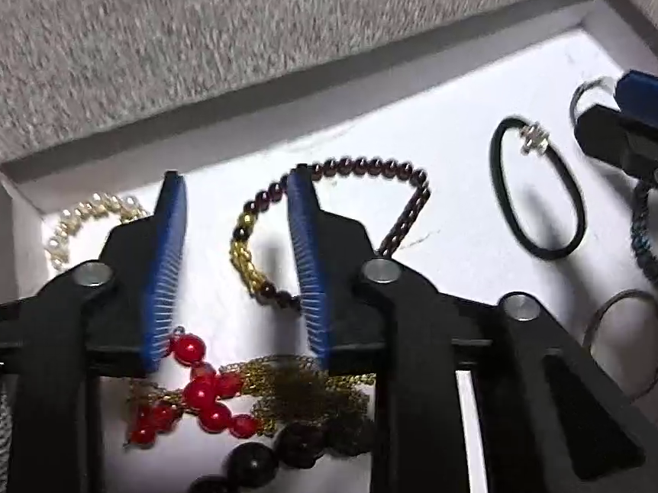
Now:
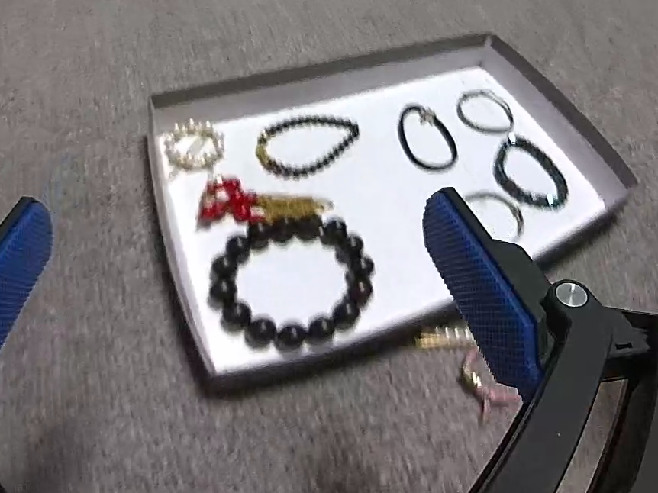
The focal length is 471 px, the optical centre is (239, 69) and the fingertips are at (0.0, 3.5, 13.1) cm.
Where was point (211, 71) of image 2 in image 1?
[136, 58]
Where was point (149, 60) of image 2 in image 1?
[28, 45]
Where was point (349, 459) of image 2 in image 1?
out of view
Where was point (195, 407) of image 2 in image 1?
out of view
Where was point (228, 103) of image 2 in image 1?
[171, 147]
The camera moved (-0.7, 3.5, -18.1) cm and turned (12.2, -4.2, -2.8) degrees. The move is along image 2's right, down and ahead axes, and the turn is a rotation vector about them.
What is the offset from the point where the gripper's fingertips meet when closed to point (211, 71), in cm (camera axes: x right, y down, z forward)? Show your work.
In image 1: (136, 58)
Lens distortion: small
Without the rotation = (136, 58) rotated by (-12.2, 4.2, 2.8) degrees = (169, 155)
Shift in y = 155 - 71 = 84 px
Pixels from centre = 155 - 69 = 86 px
Depth = (focal length * move down - pixels from centre * move ahead) / shift = (471 * 3.5 - 86 * (-18.1)) / 84 = (1648.5 - (-1556.6)) / 84 = 3205.1 / 84 = 38.2 cm
Right of the camera = (x - centre x) * depth / focal length = (211 - 239) * 38.2 / 471 = -2.3 cm
Down from the camera = (y - centre y) * depth / focal length = (71 - 69) * 38.2 / 471 = 0.2 cm
From the fingertips = (right, down, depth) - fingertips = (-2.3, 0.2, 38.2) - (0.0, 3.5, 13.1) = (-2.3, -3.3, 25.1) cm
Is that point where the fingertips would close? no
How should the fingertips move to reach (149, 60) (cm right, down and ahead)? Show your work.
In image 1: (28, 45)
Lens distortion: too large to triangulate
Estimated depth ≈ 38.6 cm
Right of the camera = (x - centre x) * depth / focal length = (149 - 239) * 38.6 / 471 = -7.4 cm
Down from the camera = (y - centre y) * depth / focal length = (60 - 69) * 38.6 / 471 = -0.7 cm
From the fingertips = (right, down, depth) - fingertips = (-7.4, -0.7, 38.6) - (0.0, 3.5, 13.1) = (-7.4, -4.2, 25.5) cm
Is that point where the fingertips would close? no
